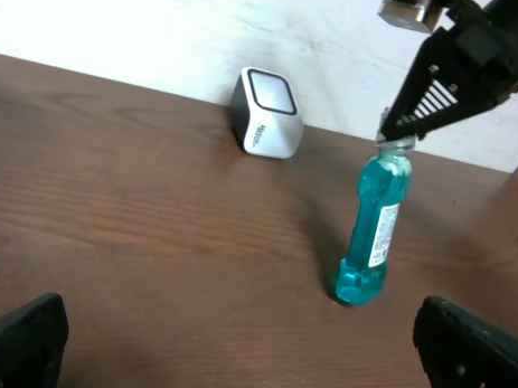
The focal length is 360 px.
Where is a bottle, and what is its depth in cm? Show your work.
Location: (384, 182)
Opposite edges: (354, 304), (394, 141)
Apparent span = sqrt((394 - 354)^2 + (304 - 141)^2) = 168 px
Actual span ≈ 15.2 cm
Distance from the camera = focal length * actual span / apparent span = 360 * 15.2 / 168 = 32.6 cm
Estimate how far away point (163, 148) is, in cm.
44.8
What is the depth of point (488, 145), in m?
0.83
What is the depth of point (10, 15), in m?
0.46
